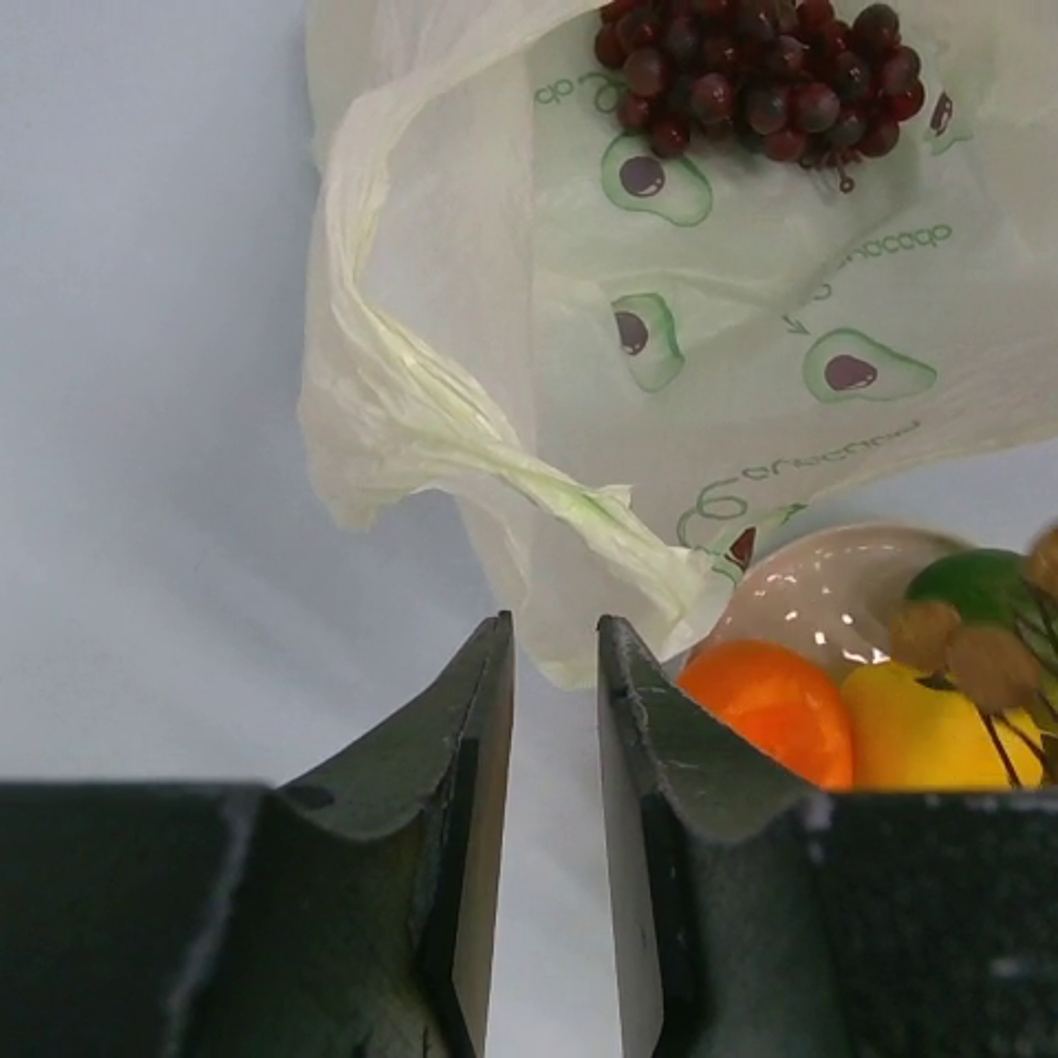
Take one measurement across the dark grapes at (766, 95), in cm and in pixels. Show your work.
Real size ≈ 14.3 cm
Edges: (620, 95), (926, 95)
Size in pixels = 926 − 620 = 306 px
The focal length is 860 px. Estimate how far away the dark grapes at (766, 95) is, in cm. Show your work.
Distance = focal length × real size ÷ size in pixels = 860 × 14.3 ÷ 306 = 40.2 cm
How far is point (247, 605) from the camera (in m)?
0.372
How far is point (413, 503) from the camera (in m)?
0.388
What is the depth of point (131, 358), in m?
0.382
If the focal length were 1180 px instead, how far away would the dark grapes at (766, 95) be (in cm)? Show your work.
Distance = focal length × real size ÷ size in pixels = 1180 × 14.3 ÷ 306 = 55.1 cm
